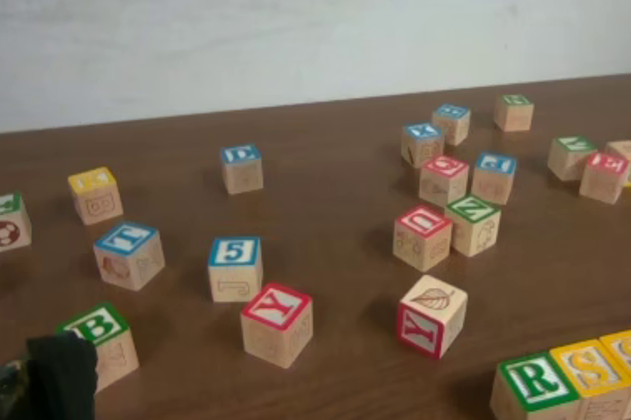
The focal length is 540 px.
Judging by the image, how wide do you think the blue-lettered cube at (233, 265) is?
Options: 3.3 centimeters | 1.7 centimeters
3.3 centimeters

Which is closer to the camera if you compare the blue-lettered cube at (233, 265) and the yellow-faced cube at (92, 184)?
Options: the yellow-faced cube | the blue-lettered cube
the blue-lettered cube

